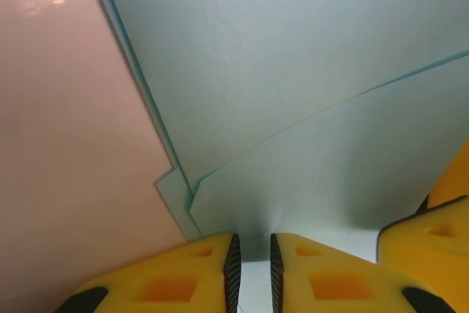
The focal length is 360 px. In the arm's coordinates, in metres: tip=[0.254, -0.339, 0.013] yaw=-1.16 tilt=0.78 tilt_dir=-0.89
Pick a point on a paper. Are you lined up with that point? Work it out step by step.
Paper: pixel (323, 35)
Spot straight below the gripper: (250, 245)
Offset right in the image ~ 0.012 m
Offset up in the image ~ 0.055 m
Image right, in the arm's axes = (cos(yaw), sin(yaw)) = (cos(-1.16), sin(-1.16)) = (0.399, -0.917)
Image up, in the arm's axes = (-sin(yaw), cos(yaw)) = (0.917, 0.399)
Move = offset right * image right + offset up * image up = 0.012 * (0.399, -0.917) + 0.055 * (0.917, 0.399) = (0.055, 0.011) m
Goal = tip + move = (0.254, -0.339) + (0.055, 0.011) = (0.309, -0.328) m
Length of the move = sqrt(0.055**2 + 0.011**2) = 0.056 m
Lined up (within 0.02 m)? 0.056 >= 0.02, so no
